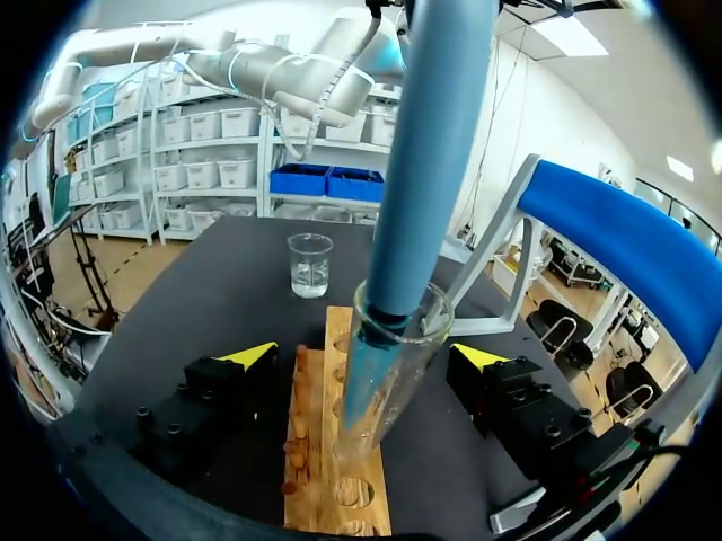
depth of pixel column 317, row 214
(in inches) 79 in
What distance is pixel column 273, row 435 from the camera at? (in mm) 169 mm
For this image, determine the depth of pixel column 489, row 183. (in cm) 229 cm
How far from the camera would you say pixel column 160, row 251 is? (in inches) 64 in
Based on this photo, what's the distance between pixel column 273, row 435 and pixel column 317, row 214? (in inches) 77 in
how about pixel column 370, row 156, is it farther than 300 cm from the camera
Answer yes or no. no
